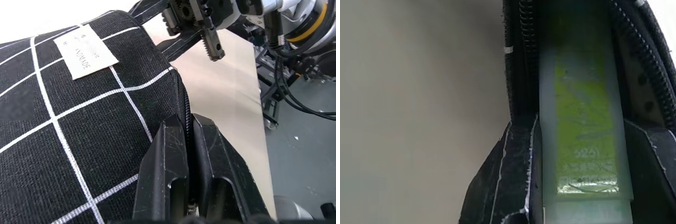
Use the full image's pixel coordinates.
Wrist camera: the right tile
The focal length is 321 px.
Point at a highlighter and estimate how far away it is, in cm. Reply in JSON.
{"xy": [585, 138], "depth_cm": 8.4}
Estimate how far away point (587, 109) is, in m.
0.09
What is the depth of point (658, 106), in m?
0.09
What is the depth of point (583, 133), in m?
0.09
